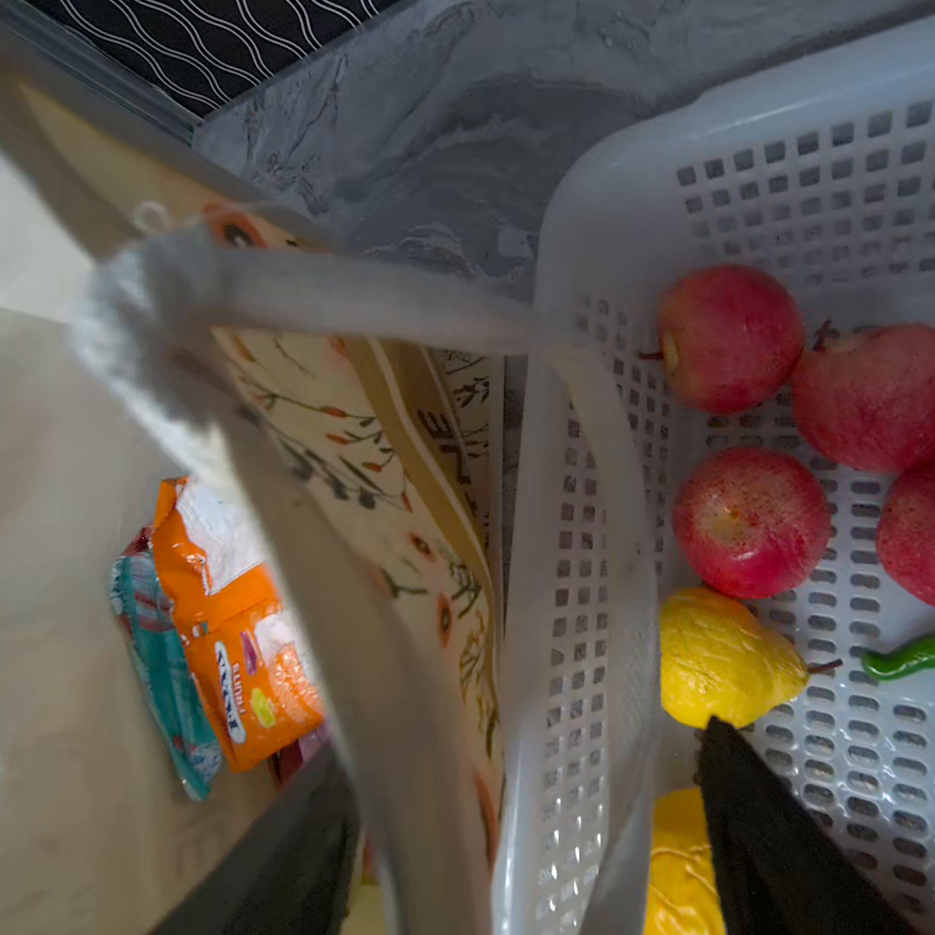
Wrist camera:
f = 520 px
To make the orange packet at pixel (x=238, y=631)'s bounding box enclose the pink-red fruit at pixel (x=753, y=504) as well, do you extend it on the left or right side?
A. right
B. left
A
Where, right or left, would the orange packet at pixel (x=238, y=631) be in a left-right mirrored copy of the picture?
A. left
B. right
B
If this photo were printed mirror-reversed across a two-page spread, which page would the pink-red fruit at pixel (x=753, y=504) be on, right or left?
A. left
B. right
A
